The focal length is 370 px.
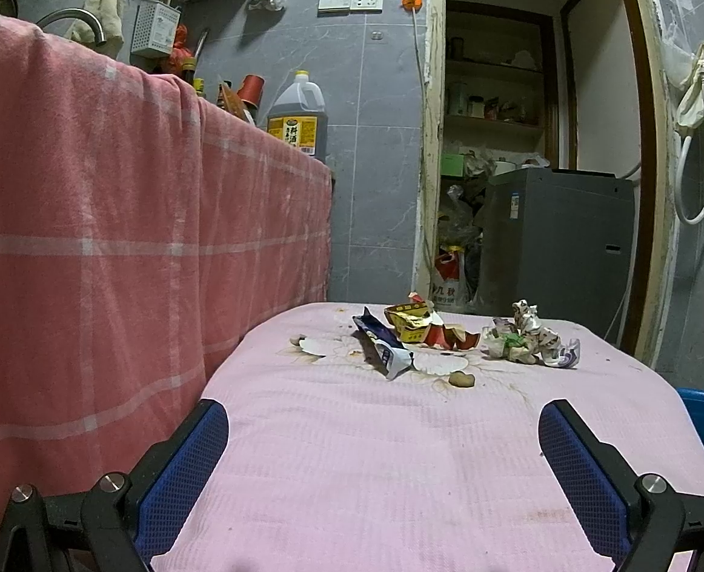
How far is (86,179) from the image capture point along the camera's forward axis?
0.173 meters

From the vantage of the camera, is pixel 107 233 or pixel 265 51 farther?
pixel 265 51

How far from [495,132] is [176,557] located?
232.1 cm

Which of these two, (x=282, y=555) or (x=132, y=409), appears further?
(x=132, y=409)

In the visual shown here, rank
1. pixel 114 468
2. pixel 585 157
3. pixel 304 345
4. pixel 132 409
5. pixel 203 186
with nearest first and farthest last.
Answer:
pixel 114 468
pixel 132 409
pixel 203 186
pixel 304 345
pixel 585 157

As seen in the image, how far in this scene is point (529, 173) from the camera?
1.136 metres

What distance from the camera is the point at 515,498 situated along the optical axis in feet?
0.538

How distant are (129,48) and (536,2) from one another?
2.256 m

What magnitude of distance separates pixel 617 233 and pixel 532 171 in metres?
0.428

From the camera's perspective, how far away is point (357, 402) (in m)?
0.269

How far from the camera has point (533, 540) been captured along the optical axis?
13.3 centimetres

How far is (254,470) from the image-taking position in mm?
194

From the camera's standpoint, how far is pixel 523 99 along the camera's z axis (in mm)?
1896

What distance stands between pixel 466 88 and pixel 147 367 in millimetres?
2281

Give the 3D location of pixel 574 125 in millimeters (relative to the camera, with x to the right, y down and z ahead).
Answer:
(1237, -926, 1684)

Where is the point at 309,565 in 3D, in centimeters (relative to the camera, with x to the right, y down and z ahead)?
(-2.2, 12.5, 13.2)

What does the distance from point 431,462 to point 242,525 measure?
0.115 meters

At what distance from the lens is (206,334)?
363mm

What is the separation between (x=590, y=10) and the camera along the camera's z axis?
123.6 centimetres

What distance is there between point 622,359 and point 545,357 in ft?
0.354

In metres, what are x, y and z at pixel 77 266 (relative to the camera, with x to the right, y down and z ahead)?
(-0.160, -0.012, 0.172)

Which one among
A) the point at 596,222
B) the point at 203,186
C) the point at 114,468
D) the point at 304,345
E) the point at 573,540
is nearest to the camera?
the point at 573,540

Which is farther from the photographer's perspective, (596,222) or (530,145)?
(530,145)
